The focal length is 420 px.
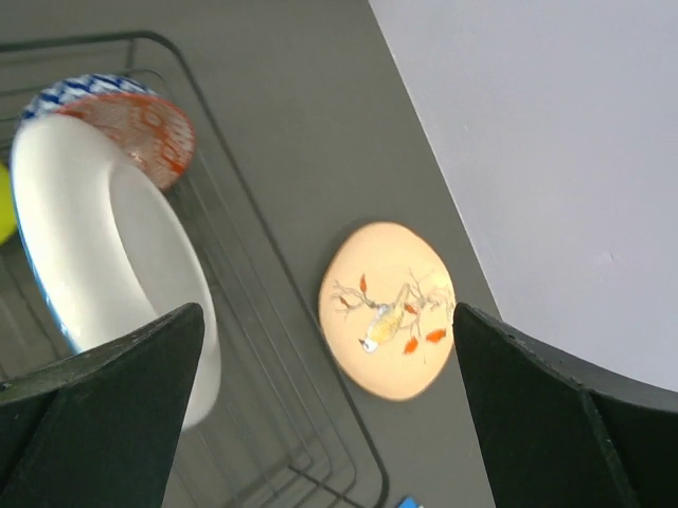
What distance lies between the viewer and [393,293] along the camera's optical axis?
504 mm

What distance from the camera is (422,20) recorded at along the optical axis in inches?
20.75

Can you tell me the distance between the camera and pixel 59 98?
0.24 meters

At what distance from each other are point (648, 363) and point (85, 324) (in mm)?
578

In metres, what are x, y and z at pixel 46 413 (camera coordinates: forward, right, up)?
(0.068, -0.048, -0.026)

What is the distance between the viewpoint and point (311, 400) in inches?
17.09

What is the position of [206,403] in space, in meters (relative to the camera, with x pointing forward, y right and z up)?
(0.253, -0.081, -0.090)

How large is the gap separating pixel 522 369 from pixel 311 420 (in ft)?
1.21

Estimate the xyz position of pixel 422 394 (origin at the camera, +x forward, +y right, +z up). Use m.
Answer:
(0.518, 0.104, -0.171)

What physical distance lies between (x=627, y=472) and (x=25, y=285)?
0.38m

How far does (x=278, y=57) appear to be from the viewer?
1.561 ft

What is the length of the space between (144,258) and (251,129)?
24.6cm

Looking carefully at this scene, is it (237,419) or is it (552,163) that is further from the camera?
(552,163)

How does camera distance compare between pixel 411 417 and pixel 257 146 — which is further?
pixel 411 417

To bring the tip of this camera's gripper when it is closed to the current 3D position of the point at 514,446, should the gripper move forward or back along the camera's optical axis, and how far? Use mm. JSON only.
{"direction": "back", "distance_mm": 48}

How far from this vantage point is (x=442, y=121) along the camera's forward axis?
0.57 m

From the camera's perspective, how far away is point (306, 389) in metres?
0.43

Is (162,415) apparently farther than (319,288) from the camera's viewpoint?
No

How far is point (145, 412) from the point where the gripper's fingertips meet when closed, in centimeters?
6.7

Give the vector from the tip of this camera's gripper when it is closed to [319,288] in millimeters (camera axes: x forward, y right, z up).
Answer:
(311, -18, -14)

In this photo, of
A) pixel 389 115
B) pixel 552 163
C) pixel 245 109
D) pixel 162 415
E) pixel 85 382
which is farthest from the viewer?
pixel 389 115

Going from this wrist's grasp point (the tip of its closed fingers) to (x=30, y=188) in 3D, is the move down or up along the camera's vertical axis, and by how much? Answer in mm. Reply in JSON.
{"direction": "up", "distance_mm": 50}

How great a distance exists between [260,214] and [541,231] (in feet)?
1.15

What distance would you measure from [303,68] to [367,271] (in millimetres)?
253

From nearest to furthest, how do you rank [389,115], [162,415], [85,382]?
[85,382] < [162,415] < [389,115]

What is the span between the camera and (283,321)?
430 millimetres

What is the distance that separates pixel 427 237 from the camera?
0.56m
